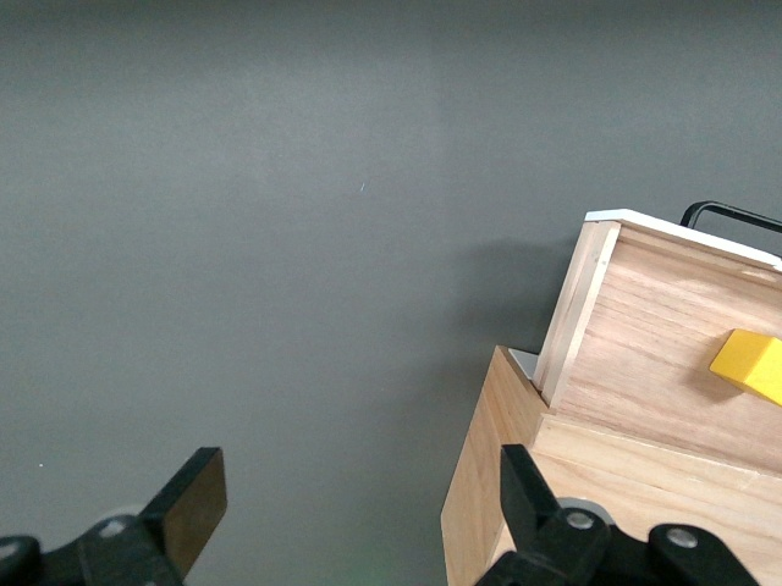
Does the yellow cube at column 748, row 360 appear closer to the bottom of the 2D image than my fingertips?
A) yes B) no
B)
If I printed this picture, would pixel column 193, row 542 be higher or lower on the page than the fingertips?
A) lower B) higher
A)
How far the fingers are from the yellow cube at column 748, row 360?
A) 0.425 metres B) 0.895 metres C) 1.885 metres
A)
